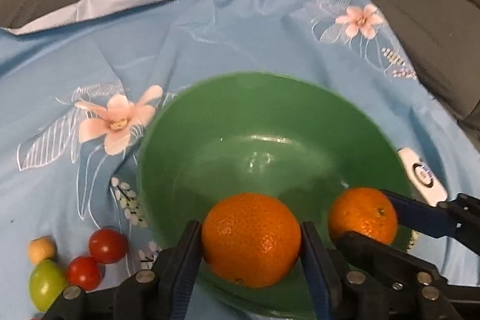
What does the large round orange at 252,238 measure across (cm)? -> 4.1 cm
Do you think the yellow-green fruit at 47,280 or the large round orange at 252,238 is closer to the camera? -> the large round orange
